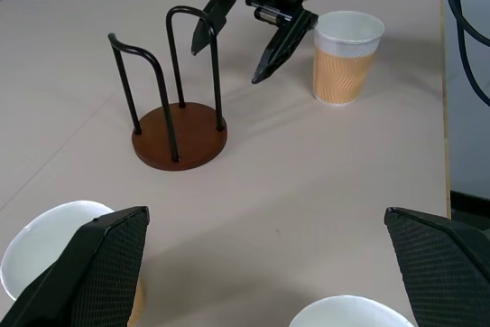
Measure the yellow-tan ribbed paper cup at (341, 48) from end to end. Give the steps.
Physical span ≈ 10.2 cm
Edges: (321, 101), (356, 11)
Span in the image = √((356 - 321)² + (101 - 11)²) = 97 px
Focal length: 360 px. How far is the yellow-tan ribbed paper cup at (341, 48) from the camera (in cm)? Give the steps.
Depth = focal length · physical span / span in the image = 360 · 10.2 / 97 = 37.9 cm
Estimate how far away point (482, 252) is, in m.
0.07
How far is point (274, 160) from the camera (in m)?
0.36
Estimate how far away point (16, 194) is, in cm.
35.9
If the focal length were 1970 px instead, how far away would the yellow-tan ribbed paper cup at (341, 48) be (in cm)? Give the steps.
Depth = focal length · physical span / span in the image = 1970 · 10.2 / 97 = 207.2 cm
